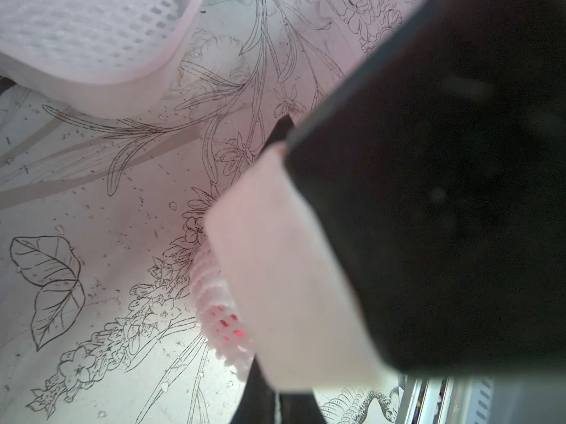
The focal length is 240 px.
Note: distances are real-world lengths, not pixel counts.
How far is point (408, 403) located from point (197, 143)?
319 millimetres

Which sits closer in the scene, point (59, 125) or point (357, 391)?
point (59, 125)

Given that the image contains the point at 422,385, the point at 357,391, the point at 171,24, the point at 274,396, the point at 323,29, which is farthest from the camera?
the point at 323,29

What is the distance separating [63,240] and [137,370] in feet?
0.313

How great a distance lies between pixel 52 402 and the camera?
0.142m

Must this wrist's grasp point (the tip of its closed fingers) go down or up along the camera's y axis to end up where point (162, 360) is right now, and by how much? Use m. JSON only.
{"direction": "down", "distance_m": 0.050}

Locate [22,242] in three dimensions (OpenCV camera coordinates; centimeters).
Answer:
(-16.4, 1.8, 14.7)

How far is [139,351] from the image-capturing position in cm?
16.4

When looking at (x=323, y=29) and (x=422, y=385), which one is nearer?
(x=422, y=385)

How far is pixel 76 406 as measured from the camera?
0.147 m

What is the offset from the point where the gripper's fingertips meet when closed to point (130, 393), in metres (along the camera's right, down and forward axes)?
(-0.100, 0.065, 0.063)

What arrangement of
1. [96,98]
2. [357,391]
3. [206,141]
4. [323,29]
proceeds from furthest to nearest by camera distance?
[323,29], [357,391], [206,141], [96,98]

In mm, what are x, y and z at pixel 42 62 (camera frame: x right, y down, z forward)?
(-116, -68, 111)

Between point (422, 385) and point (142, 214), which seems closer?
point (142, 214)

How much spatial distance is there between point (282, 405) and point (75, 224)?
0.573 ft

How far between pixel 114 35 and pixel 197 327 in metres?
0.191

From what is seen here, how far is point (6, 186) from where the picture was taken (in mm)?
147

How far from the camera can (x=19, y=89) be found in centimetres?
15.8

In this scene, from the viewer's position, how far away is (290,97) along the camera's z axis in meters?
0.249

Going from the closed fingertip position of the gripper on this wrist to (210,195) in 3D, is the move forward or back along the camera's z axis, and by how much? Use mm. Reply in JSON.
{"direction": "forward", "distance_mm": 103}

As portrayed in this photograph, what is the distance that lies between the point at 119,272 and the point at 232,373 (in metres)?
0.111

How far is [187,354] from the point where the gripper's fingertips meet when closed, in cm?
11.6

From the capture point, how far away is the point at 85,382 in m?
0.150

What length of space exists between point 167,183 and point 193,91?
8.1 centimetres

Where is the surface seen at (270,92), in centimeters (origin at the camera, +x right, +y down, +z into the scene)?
(-1.3, -11.3, 23.9)

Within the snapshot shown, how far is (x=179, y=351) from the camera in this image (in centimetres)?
17.4

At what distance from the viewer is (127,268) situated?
6.61 inches
